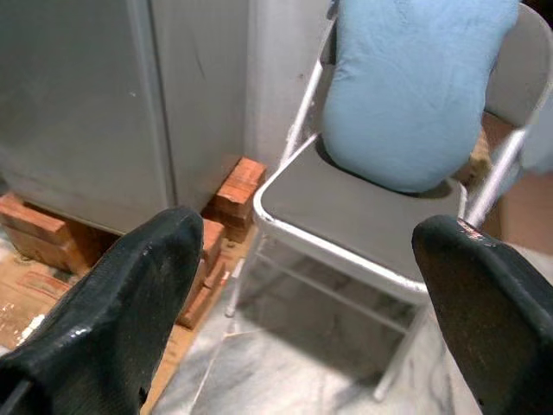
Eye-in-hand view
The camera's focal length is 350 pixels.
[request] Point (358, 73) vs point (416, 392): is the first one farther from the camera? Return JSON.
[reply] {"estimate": false}
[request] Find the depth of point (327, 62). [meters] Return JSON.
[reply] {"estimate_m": 0.718}
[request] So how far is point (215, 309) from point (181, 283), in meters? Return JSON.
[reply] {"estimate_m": 0.862}
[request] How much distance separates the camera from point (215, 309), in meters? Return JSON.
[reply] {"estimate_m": 0.900}
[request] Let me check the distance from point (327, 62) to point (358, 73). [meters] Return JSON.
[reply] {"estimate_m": 0.093}
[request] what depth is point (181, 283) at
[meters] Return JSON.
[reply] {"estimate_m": 0.088}
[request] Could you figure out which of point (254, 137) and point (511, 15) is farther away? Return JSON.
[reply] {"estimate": "point (254, 137)"}
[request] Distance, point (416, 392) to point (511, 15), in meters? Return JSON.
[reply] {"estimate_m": 0.787}
